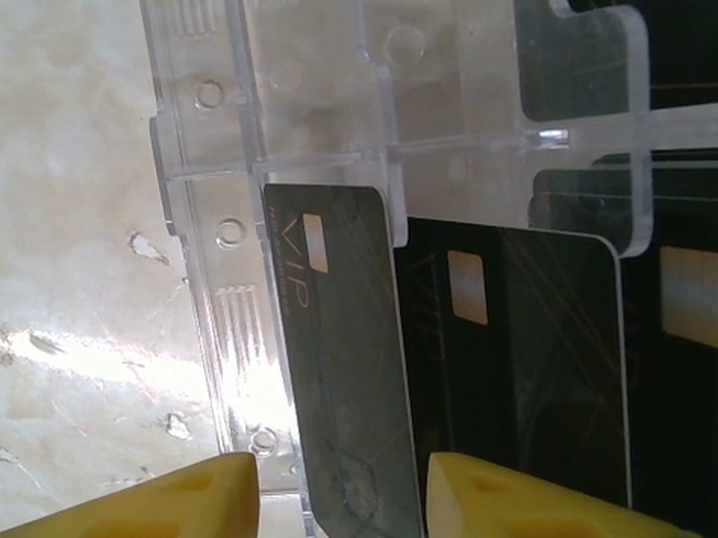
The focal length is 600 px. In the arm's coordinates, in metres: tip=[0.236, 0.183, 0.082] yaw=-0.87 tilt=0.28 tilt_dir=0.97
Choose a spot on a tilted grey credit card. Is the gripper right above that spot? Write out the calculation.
Tilted grey credit card: pixel (347, 372)
Spot straight below the gripper: (350, 424)
Error right in the image: about 0.000 m
Error up in the image: about 0.009 m
Image right, in the arm's axes = (cos(yaw), sin(yaw)) = (cos(-0.87), sin(-0.87)) = (0.645, -0.764)
Image up, in the arm's axes = (-sin(yaw), cos(yaw)) = (0.764, 0.645)
Move = error right * image right + error up * image up = 0.000 * (0.645, -0.764) + 0.009 * (0.764, 0.645) = (0.007, 0.006) m
New position = tip + move = (0.236, 0.183) + (0.007, 0.006) = (0.243, 0.189) m
Distance to move = sqrt(0.007^2 + 0.006^2) = 0.009 m
Lined up (within 0.02 m)? 0.009 < 0.02, so yes
